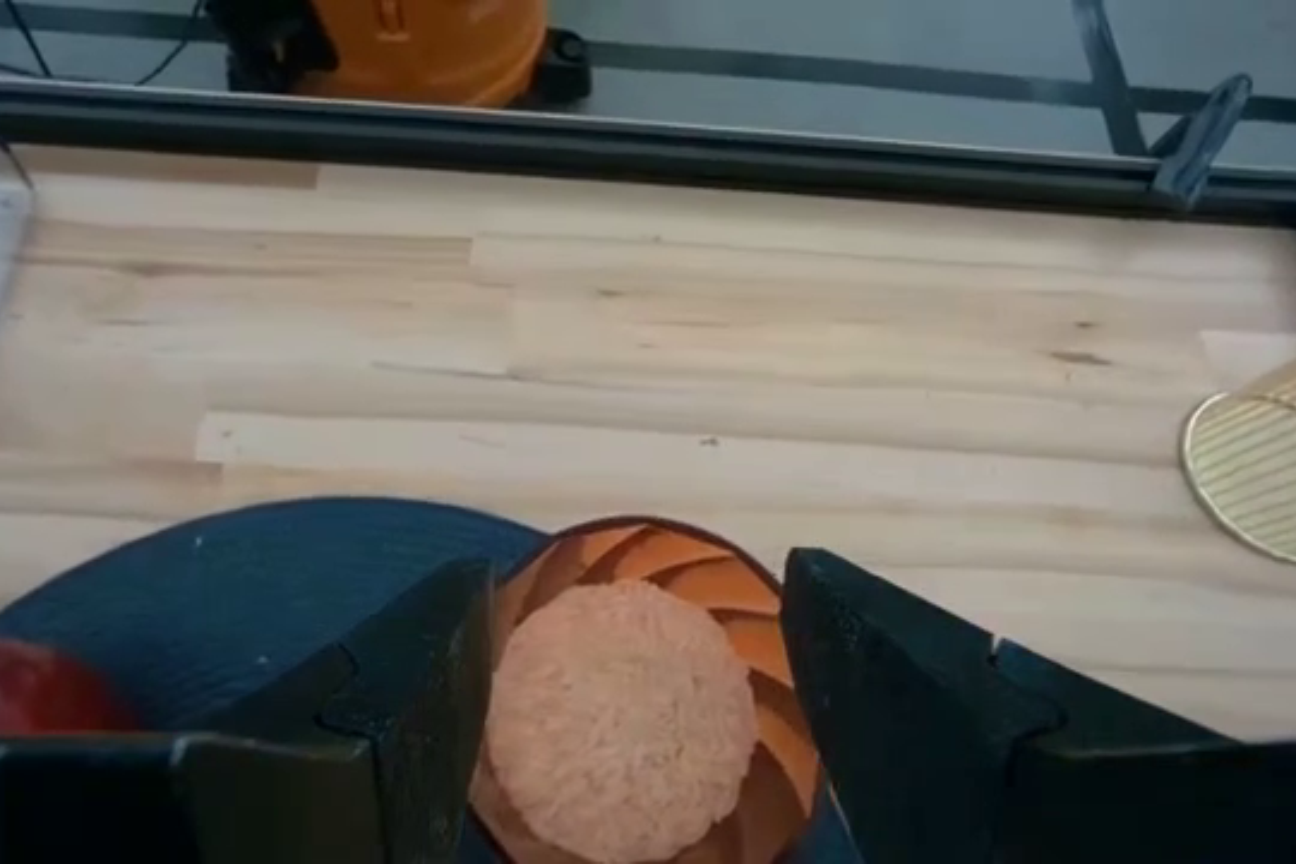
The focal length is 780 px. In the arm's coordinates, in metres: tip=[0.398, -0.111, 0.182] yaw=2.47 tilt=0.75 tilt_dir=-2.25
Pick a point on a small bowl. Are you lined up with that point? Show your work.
Small bowl: pixel (615, 550)
Going straight down, the gripper lands at: (612, 664)
Error right in the picture ≈ 0.000 m
Error up in the picture ≈ 0.026 m
Picture right, in the arm's axes = (cos(yaw), sin(yaw)) = (cos(2.47), sin(2.47)) = (-0.783, 0.622)
Picture up, in the arm's axes = (-sin(yaw), cos(yaw)) = (-0.622, -0.783)
Move = error right × picture right + error up × picture up = 0.000 × (-0.783, 0.622) + 0.026 × (-0.622, -0.783) = (-0.016, -0.020) m
Target = tip + move = (0.398, -0.111) + (-0.016, -0.020) = (0.382, -0.131) m
Distance to move = √((-0.016)² + (-0.020)²) = 0.026 m
Lined up (within 0.02 m)? 0.026 ≥ 0.02, so no
